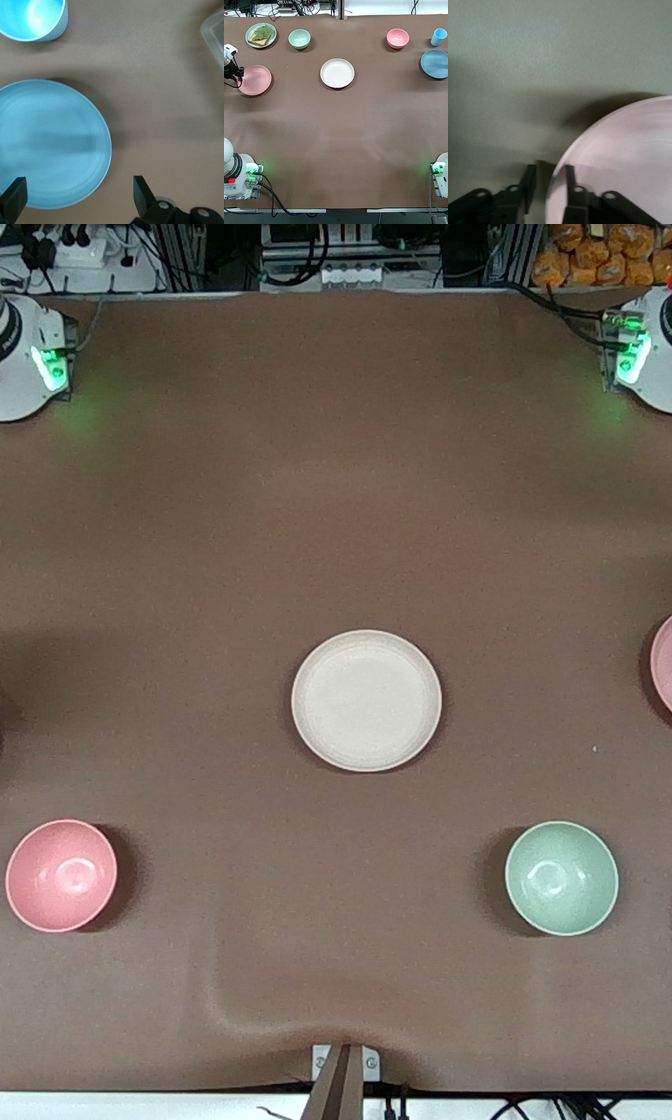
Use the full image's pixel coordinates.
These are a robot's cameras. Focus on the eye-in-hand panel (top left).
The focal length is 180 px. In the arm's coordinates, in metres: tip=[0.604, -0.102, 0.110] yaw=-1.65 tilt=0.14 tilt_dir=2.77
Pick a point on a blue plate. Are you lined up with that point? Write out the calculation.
Blue plate: pixel (41, 143)
Going straight down, the gripper lands at: (87, 133)
Gap right in the image ≈ -0.072 m
Gap up in the image ≈ -0.015 m
Image right, in the arm's axes = (cos(yaw), sin(yaw)) = (cos(-1.65), sin(-1.65)) = (-0.079, -0.997)
Image up, in the arm's axes = (-sin(yaw), cos(yaw)) = (0.997, -0.079)
Move = gap right × image right + gap up × image up = -0.072 × (-0.079, -0.997) + (-0.015) × (0.997, -0.079) = (-0.009, 0.073) m
Goal = tip + move = (0.604, -0.102) + (-0.009, 0.073) = (0.595, -0.029) m
Length of the move = √((-0.009)² + 0.073²) = 0.074 m
Lined up (within 0.02 m)? 0.074 ≥ 0.02, so no
